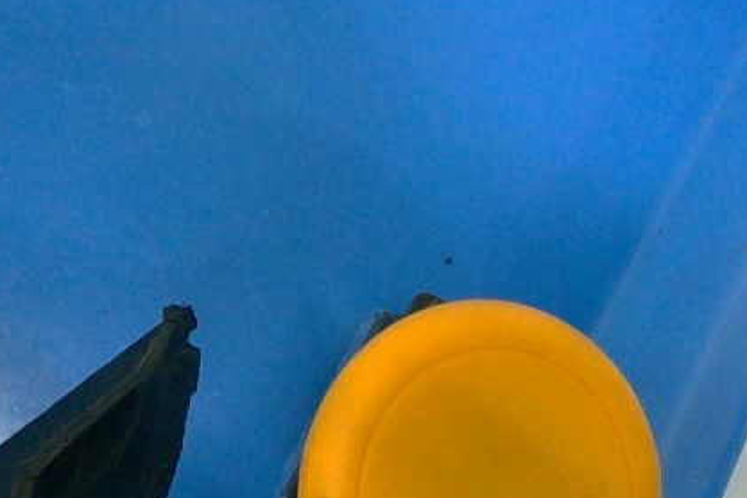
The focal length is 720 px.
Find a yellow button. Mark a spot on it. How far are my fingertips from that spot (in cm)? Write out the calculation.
Where the fingertips would meet: at (487, 347), depth ~ 10.1 cm
Yellow button: at (480, 452), depth ~ 7.0 cm
Ahead = object depth - fingertip depth = 7.0 - 10.1 = -3.1 cm
Right of the fingertips ~ -0.3 cm
Down from the fingertips ~ 0.3 cm
Total distance = sqrt(ahead**2 + right**2 + down**2) = sqrt((-3.1)**2 + (-0.3)**2 + 0.3**2) = 3.1 cm
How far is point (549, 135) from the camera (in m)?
0.163
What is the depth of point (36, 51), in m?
0.147
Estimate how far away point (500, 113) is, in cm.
16.3
